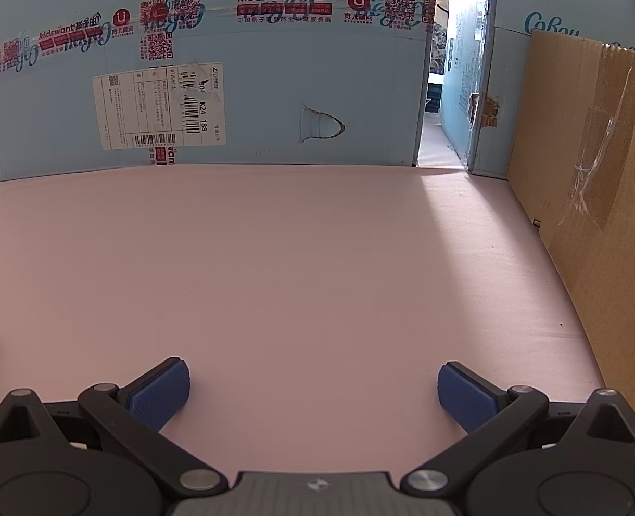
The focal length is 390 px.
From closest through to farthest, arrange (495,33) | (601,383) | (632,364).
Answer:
(632,364) → (601,383) → (495,33)

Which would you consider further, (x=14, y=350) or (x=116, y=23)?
(x=116, y=23)

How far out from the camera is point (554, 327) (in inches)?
6.93

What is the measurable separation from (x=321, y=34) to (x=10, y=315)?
296 millimetres

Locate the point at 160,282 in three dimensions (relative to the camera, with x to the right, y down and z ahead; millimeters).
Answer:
(-87, 13, 204)

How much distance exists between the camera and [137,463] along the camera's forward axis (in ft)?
0.190

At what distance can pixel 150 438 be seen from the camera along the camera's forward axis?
6.4 centimetres

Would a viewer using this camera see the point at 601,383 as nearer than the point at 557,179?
Yes

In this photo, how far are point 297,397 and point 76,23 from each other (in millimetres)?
360

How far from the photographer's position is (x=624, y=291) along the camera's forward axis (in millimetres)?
133

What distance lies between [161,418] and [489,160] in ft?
1.086

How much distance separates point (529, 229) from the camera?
0.259 meters

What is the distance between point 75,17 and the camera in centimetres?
25.3

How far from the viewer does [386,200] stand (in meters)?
0.284

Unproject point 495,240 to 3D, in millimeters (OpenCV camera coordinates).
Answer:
(120, -13, 245)

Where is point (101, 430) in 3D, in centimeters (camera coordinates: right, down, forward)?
(-4.5, 3.5, 6.6)

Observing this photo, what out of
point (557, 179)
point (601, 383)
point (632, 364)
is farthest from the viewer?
point (557, 179)

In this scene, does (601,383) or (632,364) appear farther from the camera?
(601,383)

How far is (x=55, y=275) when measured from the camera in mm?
205

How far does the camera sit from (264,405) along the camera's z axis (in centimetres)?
14.2

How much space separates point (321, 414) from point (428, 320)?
0.242ft

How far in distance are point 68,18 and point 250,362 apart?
1.133 ft

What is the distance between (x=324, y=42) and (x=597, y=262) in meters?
0.250
